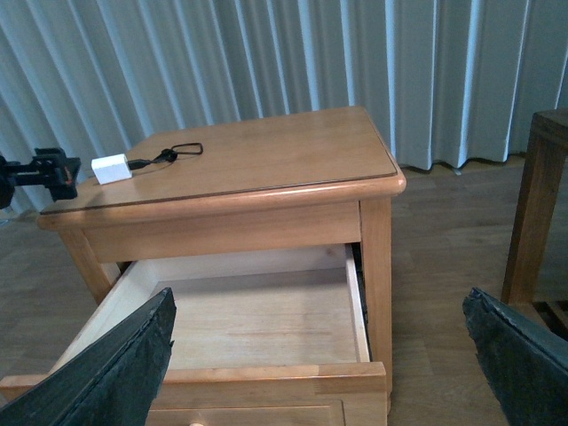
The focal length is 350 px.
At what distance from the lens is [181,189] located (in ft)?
1.544

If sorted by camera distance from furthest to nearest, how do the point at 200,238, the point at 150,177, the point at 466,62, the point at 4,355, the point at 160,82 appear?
the point at 160,82, the point at 466,62, the point at 4,355, the point at 150,177, the point at 200,238

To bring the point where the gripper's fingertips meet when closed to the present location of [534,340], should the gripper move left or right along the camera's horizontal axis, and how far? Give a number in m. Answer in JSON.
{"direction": "right", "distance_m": 0.046}

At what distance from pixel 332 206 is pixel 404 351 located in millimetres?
495

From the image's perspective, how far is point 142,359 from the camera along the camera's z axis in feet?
0.263

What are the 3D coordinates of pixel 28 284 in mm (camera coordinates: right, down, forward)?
(-919, 241, 1255)

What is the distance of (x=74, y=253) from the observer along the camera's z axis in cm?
50.7

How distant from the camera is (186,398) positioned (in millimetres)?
326

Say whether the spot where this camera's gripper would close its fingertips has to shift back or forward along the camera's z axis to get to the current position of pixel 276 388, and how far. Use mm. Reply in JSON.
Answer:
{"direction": "forward", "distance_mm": 207}

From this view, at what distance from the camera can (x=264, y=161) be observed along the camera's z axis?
51.3 cm

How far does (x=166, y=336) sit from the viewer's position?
0.093m

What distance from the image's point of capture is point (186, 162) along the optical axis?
0.570 metres

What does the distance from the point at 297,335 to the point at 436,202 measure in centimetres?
100.6

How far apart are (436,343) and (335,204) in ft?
1.722

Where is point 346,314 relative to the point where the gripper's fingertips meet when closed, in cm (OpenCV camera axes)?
(7.9, 11.4, 39.5)

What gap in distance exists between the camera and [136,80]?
4.808 feet

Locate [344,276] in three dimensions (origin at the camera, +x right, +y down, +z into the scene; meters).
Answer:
(0.096, 0.095, 0.566)

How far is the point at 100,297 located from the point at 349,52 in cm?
121.7

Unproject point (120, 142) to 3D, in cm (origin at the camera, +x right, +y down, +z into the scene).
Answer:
(-73.8, -33.5, 157.4)

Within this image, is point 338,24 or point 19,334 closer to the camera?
point 19,334

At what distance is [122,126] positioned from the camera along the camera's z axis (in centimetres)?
154.7

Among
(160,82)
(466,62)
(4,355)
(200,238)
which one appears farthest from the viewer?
(160,82)

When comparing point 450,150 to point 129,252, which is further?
point 450,150

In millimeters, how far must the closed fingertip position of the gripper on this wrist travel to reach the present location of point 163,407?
311

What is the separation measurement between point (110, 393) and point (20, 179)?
1.382ft

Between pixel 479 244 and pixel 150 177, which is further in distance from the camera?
pixel 479 244

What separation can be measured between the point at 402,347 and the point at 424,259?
1.101 feet
